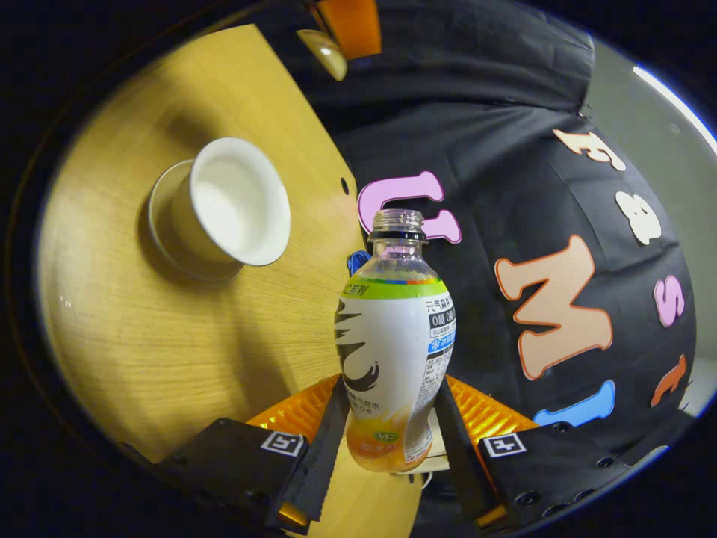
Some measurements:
How far do you reckon point (x=275, y=152) is from point (x=320, y=301) in millimetres?
Around 283 mm
Is point (x=408, y=221) at a shallower depth than point (x=556, y=379)? Answer yes or no.
Yes
Please tell me whether point (x=383, y=310) or point (x=320, y=301) is farther from the camera.
Point (x=320, y=301)
Find which of point (x=275, y=152) and point (x=442, y=128) lies farther from the camera.
Point (x=442, y=128)
Along the viewing direction, how far away is point (x=278, y=153) in millimetres?
Around 346 mm
Next, the distance between point (x=408, y=221) and point (x=278, y=153). Use millimetres.
Around 346 mm
